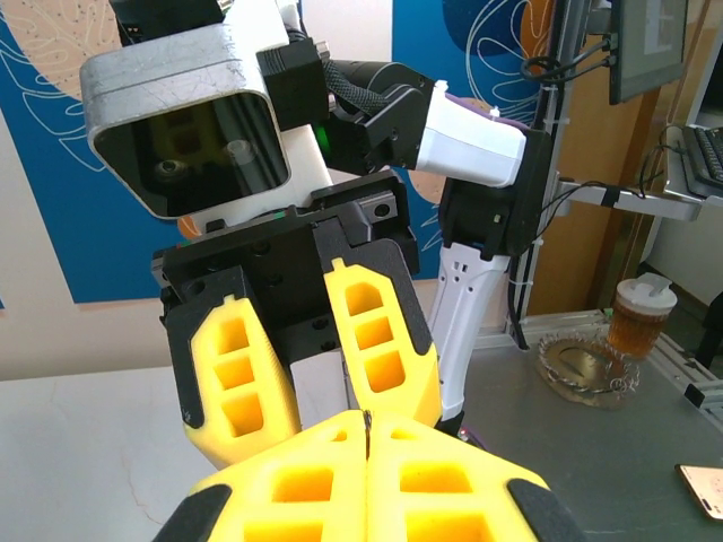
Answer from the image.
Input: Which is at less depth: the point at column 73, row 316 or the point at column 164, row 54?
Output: The point at column 164, row 54.
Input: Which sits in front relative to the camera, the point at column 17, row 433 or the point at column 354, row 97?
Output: The point at column 354, row 97.
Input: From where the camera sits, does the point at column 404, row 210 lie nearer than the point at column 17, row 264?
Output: Yes.
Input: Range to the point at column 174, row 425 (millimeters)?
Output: Approx. 681 millimeters.
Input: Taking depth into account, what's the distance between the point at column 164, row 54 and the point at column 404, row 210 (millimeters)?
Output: Approx. 95 millimeters.
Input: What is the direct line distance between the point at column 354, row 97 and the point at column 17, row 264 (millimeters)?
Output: Approx. 732 millimeters.
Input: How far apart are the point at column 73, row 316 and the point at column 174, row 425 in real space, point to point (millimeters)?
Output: Approx. 279 millimeters.
